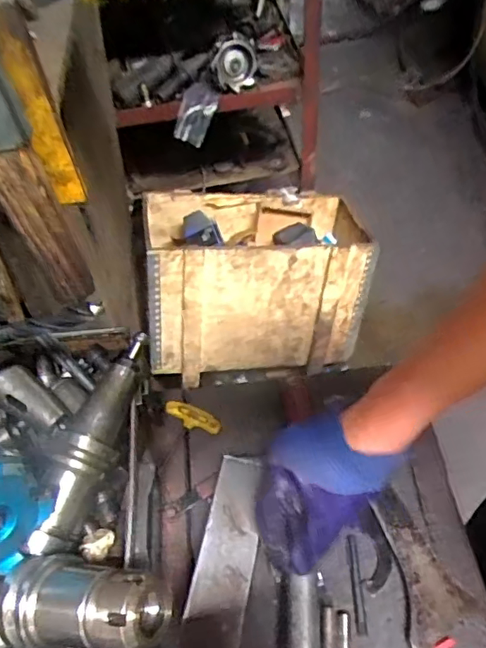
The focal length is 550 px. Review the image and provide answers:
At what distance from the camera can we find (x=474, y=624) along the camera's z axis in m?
0.41

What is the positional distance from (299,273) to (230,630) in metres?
0.91

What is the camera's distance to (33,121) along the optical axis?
0.38 m

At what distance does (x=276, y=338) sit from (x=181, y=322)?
229 millimetres

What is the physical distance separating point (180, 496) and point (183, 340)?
80.8 cm

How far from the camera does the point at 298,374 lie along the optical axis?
1392 millimetres

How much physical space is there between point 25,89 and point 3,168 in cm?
5.1

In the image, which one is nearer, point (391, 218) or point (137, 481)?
point (137, 481)

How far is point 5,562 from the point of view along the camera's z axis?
0.37m

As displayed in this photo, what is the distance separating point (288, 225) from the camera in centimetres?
136.2

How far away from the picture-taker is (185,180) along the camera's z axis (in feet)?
4.84

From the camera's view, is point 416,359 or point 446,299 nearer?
point 416,359

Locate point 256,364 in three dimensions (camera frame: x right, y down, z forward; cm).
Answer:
(3.4, 10.1, 136.0)

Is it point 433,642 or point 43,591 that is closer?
point 43,591

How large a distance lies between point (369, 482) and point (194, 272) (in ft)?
2.83

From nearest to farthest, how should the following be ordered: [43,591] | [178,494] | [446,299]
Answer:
[43,591] → [178,494] → [446,299]

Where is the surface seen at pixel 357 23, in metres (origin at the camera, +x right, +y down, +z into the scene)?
(0.459, -1.197, 2.248)

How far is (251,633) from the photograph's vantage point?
0.42m

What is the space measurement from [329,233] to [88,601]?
1.21m

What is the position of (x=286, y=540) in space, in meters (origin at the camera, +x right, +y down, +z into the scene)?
(0.033, 0.166, 0.406)

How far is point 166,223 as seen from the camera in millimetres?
1369

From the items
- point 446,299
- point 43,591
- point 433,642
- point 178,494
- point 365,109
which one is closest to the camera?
point 43,591

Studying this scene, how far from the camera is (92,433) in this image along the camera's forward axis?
427 mm
